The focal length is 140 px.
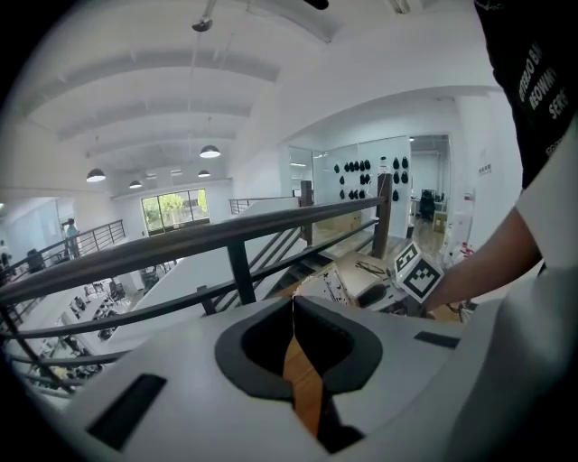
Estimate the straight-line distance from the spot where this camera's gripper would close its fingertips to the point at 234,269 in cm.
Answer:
41.4

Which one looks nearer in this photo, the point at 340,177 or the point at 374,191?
the point at 374,191

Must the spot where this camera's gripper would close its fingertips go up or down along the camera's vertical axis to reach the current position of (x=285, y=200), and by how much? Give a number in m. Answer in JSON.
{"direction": "up", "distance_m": 0.572}

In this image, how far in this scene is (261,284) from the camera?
2.130m

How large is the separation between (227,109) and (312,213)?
14.130ft

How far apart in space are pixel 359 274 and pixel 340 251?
6.770ft

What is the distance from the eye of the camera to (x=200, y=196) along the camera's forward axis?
516.2 centimetres

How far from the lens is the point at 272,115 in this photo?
2523mm

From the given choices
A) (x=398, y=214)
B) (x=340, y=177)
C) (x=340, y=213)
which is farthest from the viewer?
(x=340, y=177)

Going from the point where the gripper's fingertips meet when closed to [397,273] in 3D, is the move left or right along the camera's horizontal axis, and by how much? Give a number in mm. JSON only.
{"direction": "right", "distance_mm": 187}

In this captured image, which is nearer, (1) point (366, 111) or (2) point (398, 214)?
(1) point (366, 111)

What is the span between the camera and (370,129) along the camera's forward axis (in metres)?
2.222

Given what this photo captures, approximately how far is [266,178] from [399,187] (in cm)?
331.2

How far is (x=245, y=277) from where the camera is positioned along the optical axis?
1.592ft

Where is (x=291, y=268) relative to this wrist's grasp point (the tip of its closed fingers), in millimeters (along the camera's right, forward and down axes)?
(-5, 2248, 623)

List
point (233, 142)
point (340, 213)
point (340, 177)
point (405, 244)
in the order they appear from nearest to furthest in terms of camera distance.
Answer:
point (340, 213), point (405, 244), point (340, 177), point (233, 142)

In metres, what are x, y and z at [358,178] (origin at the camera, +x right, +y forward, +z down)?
(1.811, 3.299, -1.395)

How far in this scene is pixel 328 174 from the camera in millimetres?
3993

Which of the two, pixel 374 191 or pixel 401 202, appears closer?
pixel 401 202

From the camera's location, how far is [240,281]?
18.69 inches

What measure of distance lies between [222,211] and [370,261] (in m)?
6.381

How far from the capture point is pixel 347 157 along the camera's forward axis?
3372 millimetres

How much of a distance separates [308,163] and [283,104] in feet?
6.855

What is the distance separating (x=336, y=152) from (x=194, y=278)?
4449mm

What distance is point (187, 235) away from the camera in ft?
1.119

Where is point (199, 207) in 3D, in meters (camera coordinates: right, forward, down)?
(-4.017, 5.274, -0.978)

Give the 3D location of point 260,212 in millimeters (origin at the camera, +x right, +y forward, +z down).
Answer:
(-476, 2085, -278)
